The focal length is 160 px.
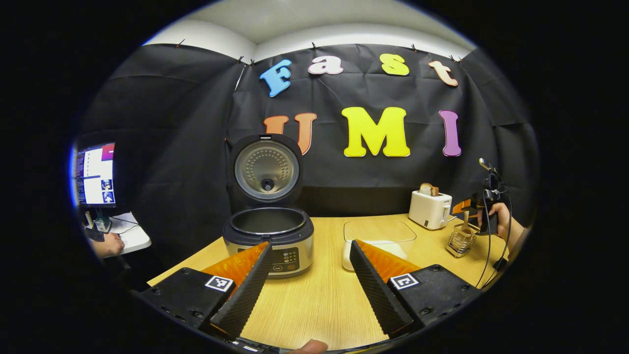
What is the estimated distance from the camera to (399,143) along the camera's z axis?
630 millimetres

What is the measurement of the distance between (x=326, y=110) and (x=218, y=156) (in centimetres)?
69.4

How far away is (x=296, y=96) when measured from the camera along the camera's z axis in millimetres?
788

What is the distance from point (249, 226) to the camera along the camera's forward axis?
0.332 metres

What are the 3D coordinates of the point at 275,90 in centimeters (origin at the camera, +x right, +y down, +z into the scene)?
(-23.9, -62.9, 81.7)

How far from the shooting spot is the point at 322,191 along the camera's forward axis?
753 millimetres

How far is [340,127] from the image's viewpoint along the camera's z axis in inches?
28.30

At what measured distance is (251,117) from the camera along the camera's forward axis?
836 millimetres

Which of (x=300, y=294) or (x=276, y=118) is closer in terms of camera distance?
(x=300, y=294)

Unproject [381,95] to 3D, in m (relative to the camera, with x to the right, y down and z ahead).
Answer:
(0.343, -0.479, 0.634)

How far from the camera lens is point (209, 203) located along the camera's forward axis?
29.84 inches

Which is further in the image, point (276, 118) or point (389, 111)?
point (276, 118)

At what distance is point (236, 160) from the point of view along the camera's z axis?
39.0 centimetres

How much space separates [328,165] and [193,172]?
2.447 feet

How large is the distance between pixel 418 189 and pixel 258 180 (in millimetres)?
704

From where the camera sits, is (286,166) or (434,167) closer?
(286,166)

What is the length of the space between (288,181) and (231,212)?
658mm

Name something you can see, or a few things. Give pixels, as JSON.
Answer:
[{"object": "rice cooker", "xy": [268, 239]}, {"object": "wire chopstick holder", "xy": [461, 241]}, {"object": "monitor", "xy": [93, 175]}]
